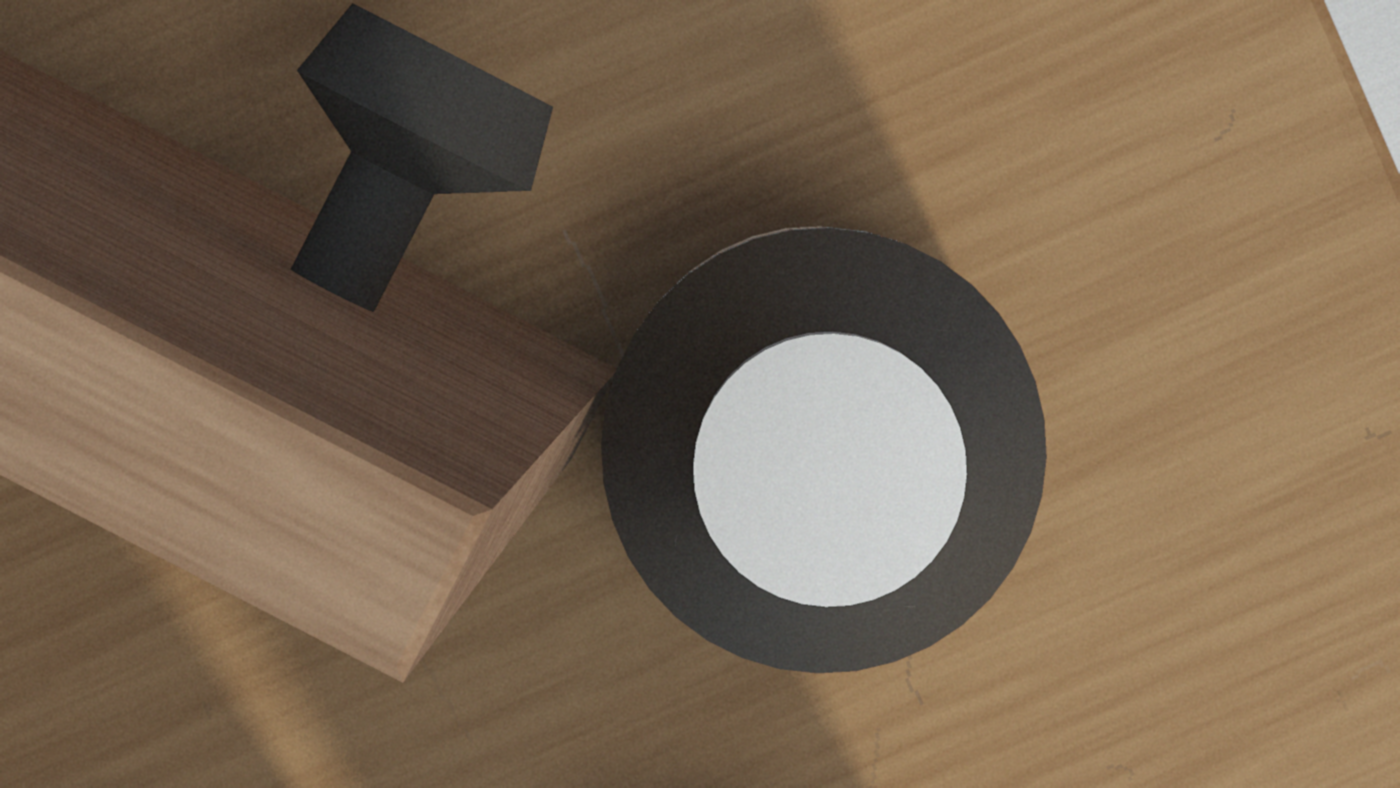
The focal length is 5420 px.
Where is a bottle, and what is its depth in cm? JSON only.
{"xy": [823, 450], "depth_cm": 59.7}
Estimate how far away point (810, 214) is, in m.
0.760
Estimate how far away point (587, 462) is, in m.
0.761
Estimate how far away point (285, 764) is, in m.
0.763
